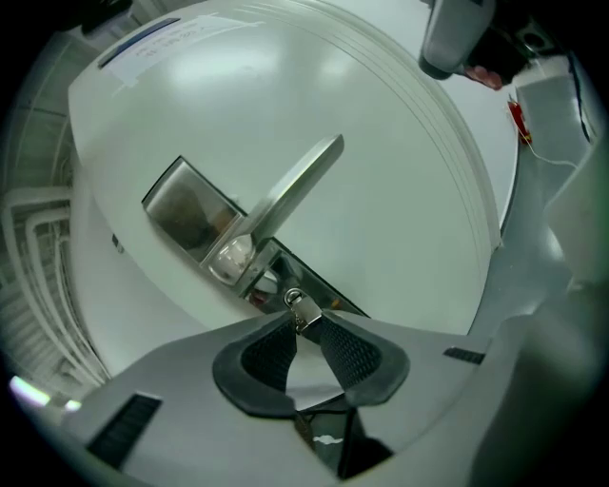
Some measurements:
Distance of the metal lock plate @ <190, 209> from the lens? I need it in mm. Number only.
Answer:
111
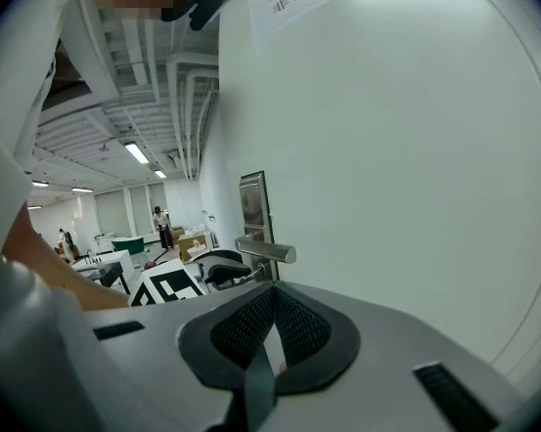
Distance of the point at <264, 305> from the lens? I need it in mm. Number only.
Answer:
93
